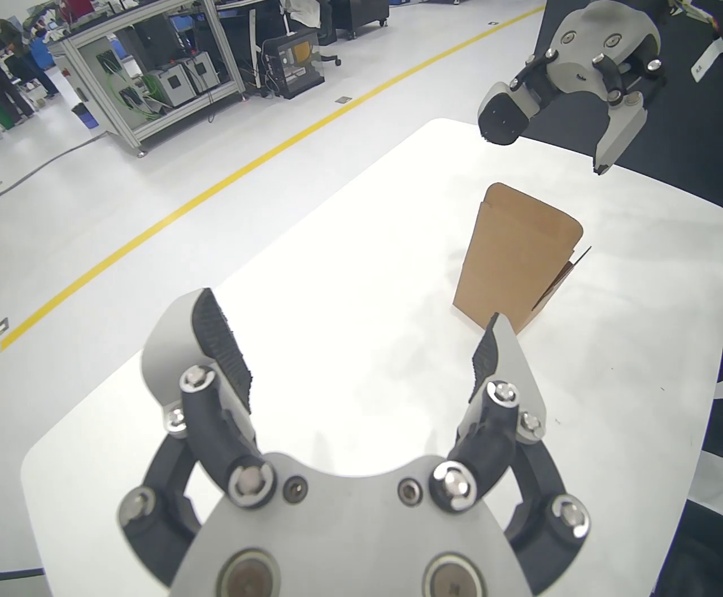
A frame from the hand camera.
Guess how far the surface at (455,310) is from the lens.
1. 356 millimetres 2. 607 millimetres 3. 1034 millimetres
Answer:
1. 356 millimetres
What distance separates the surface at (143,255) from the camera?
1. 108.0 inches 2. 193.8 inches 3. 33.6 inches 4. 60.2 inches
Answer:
4. 60.2 inches
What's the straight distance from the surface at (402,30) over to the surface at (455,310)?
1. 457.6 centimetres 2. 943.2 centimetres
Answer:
1. 457.6 centimetres
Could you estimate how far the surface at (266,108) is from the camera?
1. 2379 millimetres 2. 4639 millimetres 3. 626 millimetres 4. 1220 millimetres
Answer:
1. 2379 millimetres
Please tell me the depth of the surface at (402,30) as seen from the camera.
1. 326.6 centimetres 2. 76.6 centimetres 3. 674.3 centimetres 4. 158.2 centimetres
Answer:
1. 326.6 centimetres
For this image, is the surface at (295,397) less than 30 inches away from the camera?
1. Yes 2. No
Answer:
1. Yes
